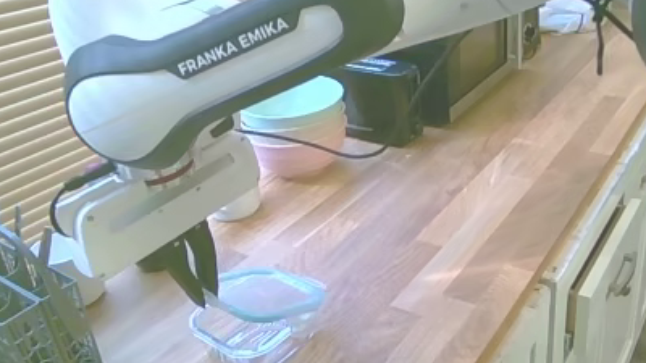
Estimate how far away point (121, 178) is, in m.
0.576
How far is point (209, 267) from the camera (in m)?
0.674
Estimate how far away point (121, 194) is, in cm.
56.9
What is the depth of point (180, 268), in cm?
64.8
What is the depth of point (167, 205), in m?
0.609
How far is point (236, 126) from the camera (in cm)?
63.8
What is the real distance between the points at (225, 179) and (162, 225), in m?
0.079
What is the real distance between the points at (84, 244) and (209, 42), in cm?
26.5
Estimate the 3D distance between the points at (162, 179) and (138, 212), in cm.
3.8
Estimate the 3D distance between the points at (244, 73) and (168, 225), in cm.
27.3
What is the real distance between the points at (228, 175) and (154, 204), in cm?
8.5
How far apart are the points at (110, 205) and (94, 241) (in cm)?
3.3
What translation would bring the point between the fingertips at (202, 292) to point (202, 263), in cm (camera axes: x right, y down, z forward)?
0.7, -3.5, -2.3
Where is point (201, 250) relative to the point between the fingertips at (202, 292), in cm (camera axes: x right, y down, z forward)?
0.7, -4.9, -2.8
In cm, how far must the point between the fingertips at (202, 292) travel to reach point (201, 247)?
6.1
